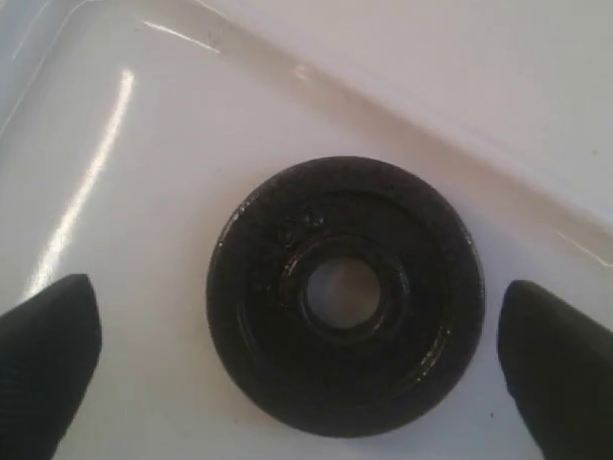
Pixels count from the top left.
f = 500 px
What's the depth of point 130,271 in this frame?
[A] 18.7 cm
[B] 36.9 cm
[A] 18.7 cm
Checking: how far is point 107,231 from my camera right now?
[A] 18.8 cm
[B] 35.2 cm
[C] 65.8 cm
[A] 18.8 cm
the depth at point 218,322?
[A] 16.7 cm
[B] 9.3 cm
[A] 16.7 cm
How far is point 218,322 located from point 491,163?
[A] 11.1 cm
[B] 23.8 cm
[A] 11.1 cm
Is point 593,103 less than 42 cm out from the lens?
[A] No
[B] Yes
[B] Yes
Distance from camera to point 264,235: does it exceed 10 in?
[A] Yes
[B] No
[B] No
